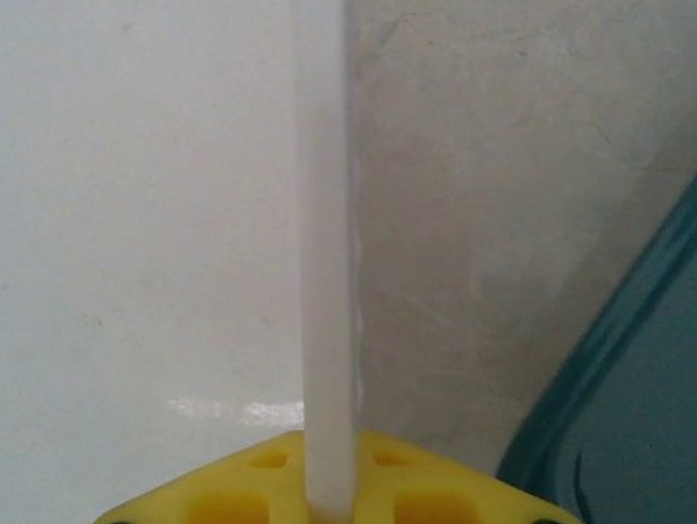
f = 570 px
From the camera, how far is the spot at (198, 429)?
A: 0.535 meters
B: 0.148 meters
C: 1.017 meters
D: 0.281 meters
B
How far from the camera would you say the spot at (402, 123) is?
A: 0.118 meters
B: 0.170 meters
B
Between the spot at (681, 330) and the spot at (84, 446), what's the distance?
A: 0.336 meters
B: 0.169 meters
B
